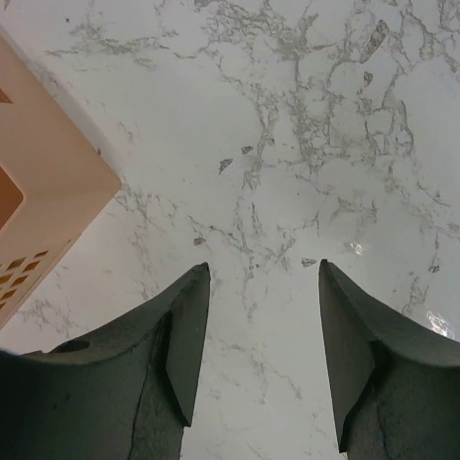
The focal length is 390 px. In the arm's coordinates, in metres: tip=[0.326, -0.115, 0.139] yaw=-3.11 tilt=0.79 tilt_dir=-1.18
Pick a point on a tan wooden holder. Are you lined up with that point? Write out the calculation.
Tan wooden holder: pixel (27, 181)
Going straight down, the gripper lands at: (326, 225)
Gap right in the image ≈ -0.165 m
Gap up in the image ≈ 0.031 m
Image right, in the arm's axes = (cos(yaw), sin(yaw)) = (cos(-3.11), sin(-3.11)) = (-1.000, -0.032)
Image up, in the arm's axes = (-sin(yaw), cos(yaw)) = (0.032, -1.000)
Move = gap right × image right + gap up × image up = -0.165 × (-1.000, -0.032) + 0.031 × (0.032, -1.000) = (0.166, -0.026) m
Target = tip + move = (0.326, -0.115) + (0.166, -0.026) = (0.492, -0.141) m
Length of the move = √(0.166² + (-0.026)²) = 0.168 m
Lined up (within 0.02 m)? 0.168 ≥ 0.02, so no
